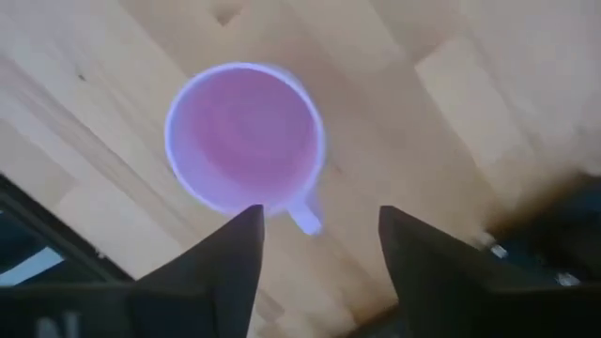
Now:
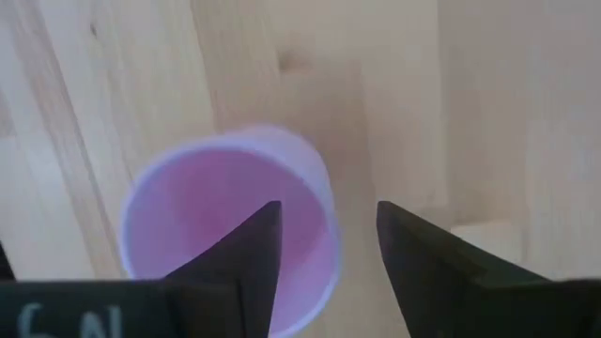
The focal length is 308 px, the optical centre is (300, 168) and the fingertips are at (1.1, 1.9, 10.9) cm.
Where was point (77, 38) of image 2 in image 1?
[72, 87]
